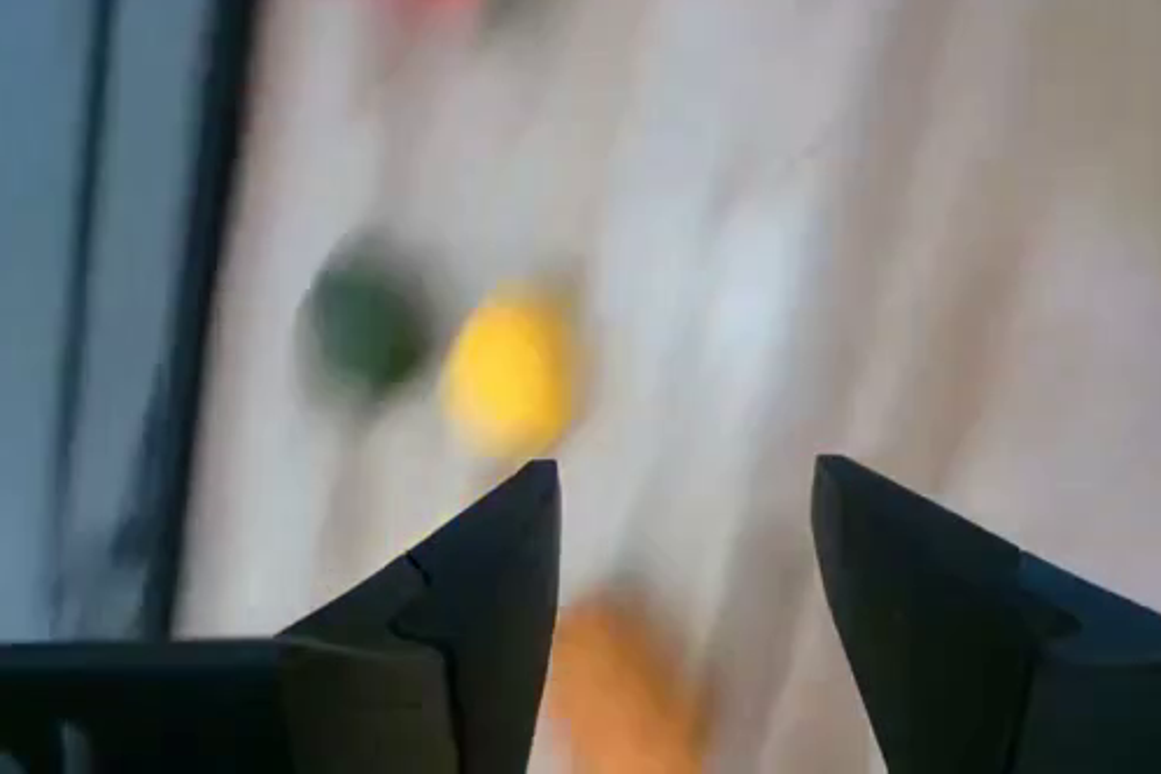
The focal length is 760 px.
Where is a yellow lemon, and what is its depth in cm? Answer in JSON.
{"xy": [511, 357], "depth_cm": 32.3}
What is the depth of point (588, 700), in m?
0.311
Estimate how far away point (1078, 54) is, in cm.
27.3
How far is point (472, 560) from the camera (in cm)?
7.3
